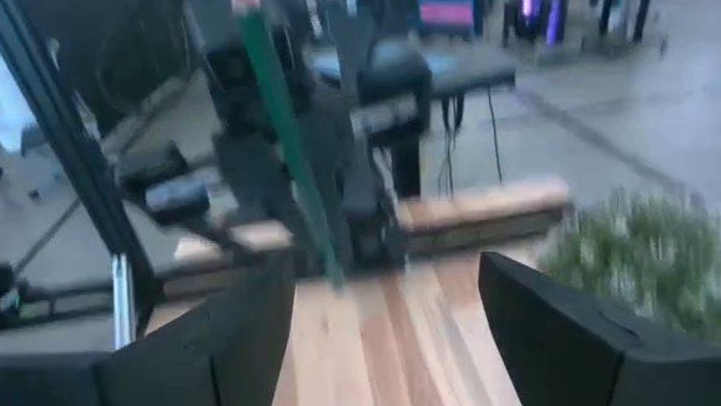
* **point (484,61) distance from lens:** 1088 millimetres.
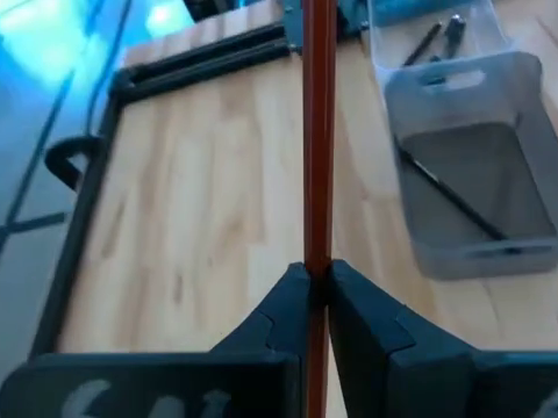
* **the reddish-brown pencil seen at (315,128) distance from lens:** 90 millimetres.
